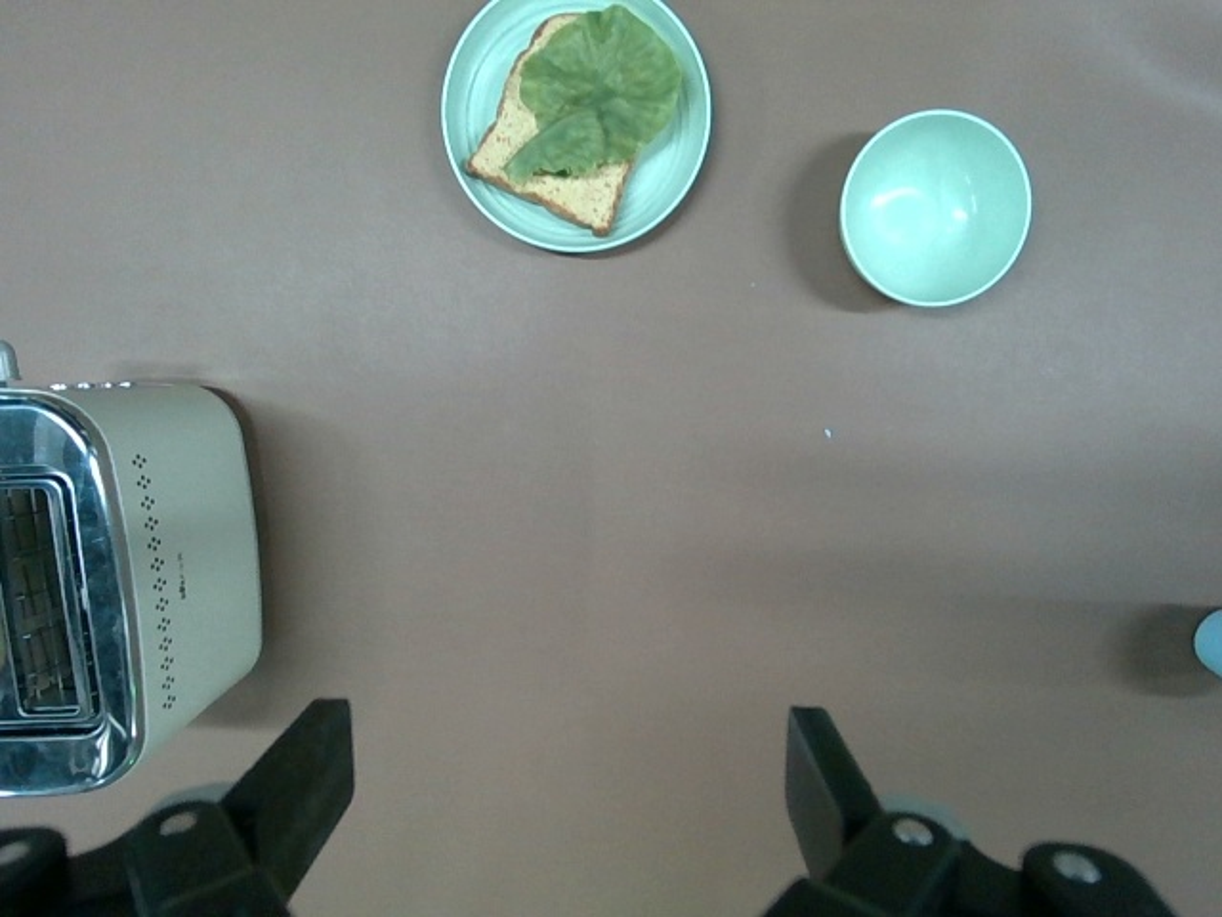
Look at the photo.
How far would I have to move to get from the pale green bowl at <936, 205> to the toaster at <128, 545> in a straight line? Use inches.
About 23.6 inches, straight-line.
